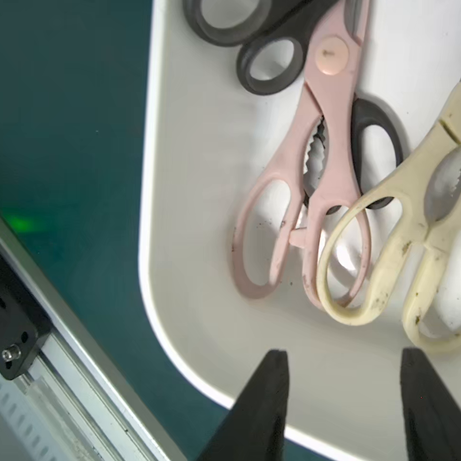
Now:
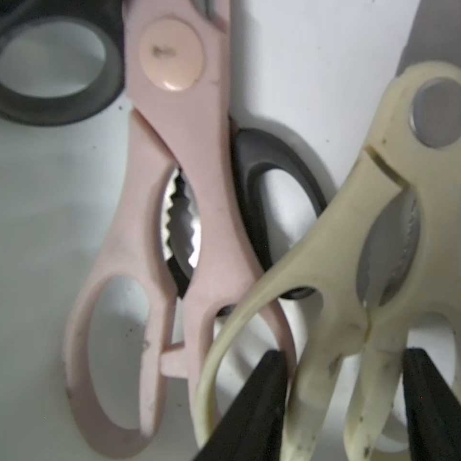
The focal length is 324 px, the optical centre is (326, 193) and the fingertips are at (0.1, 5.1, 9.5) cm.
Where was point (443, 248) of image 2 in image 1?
out of view
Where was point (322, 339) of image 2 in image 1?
[400, 229]
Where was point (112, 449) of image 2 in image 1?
[248, 291]
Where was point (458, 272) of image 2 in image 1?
out of view
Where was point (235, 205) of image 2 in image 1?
[349, 143]
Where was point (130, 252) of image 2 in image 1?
[287, 164]
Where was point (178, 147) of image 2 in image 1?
[324, 106]
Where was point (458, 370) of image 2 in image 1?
out of view
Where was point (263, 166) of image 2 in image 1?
[368, 121]
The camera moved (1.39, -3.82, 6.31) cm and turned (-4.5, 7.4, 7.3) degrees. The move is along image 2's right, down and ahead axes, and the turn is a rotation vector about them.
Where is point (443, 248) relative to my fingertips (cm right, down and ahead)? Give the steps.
Match in image 1: out of view, so can't triangulate
Depth by eye ≈ 8.1 cm
Right of the camera = (x - centre x) * depth / focal length = (443 - 326) * 8.1 / 324 = 2.9 cm
Down from the camera = (y - centre y) * depth / focal length = (248 - 193) * 8.1 / 324 = 1.4 cm
From the fingertips = (right, down, depth) - fingertips = (2.9, 1.4, 8.1) - (0.1, 5.1, 9.5) = (2.8, -3.7, -1.4) cm
Would closing now pinch that exact spot? no
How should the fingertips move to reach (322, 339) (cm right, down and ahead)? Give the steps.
Match in image 1: (400, 229)
Lens distortion: small
Corrected for the turn = (400, 229) rotated by (4.5, -7.4, -7.3) degrees = (359, 196)
Parallax in y = 196 - 339 = -143 px
Pixels from centre = 196 - 193 = 3 px
Depth = (focal length * move down - pixels from centre * move ahead) / parallax = (324 * (-3.82) - 3 * 6.31) / (-143) = (-1237.68 - 18.93) / (-143) = -1256.61 / (-143) = 8.8 cm
Right of the camera ≈ -0.1 cm
Down from the camera ≈ 3.7 cm
From the fingertips = (right, down, depth) - fingertips = (-0.1, 3.7, 8.8) - (0.1, 5.1, 9.5) = (-0.2, -1.4, -0.7) cm
Would closing now pinch that exact spot? maybe
